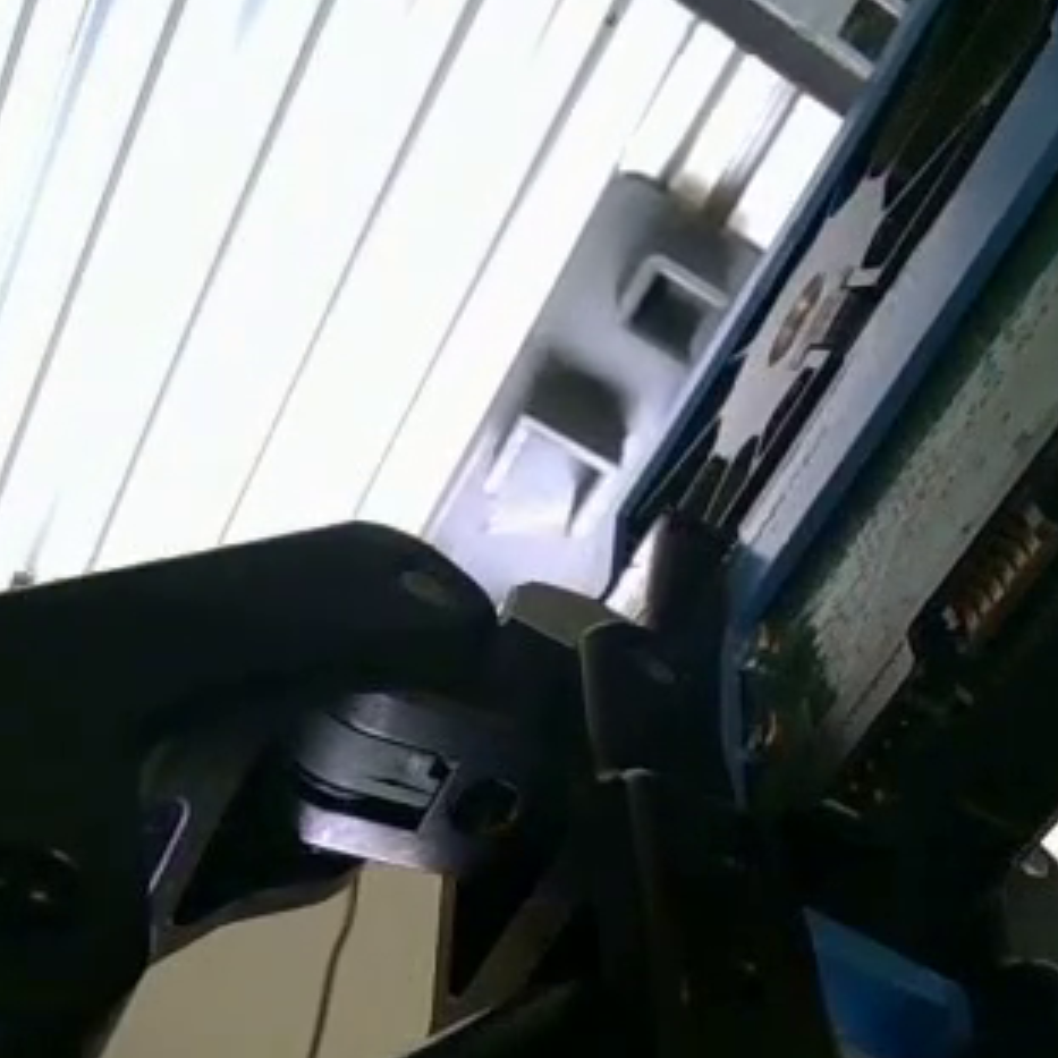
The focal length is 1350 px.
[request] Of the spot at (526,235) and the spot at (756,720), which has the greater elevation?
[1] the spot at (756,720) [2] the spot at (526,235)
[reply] 1
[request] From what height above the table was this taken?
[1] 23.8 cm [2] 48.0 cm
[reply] 2
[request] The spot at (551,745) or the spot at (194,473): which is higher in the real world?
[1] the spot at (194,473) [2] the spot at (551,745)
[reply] 2
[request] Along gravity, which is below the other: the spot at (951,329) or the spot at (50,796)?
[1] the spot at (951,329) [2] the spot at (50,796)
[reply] 1
